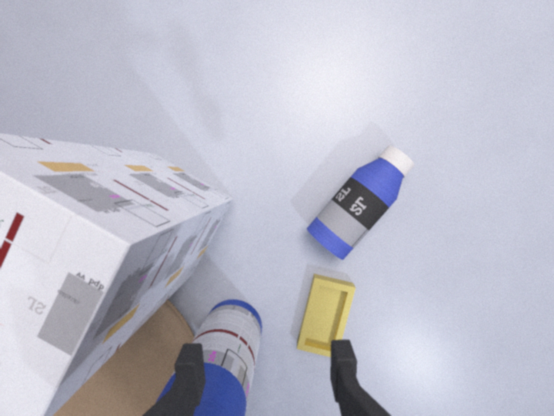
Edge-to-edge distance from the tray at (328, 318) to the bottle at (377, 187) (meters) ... 0.028 m
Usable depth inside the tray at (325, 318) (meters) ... 0.008 m
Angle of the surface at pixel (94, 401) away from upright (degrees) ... 90°
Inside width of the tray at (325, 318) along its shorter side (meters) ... 0.029 m
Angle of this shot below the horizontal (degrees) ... 83°
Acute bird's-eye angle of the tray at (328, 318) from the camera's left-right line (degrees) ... 77°
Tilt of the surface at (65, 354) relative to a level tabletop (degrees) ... 0°
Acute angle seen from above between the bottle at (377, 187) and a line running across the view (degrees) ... 51°
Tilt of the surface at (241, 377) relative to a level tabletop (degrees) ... 90°
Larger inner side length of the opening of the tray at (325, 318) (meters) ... 0.064 m
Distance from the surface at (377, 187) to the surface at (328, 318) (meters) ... 0.146 m
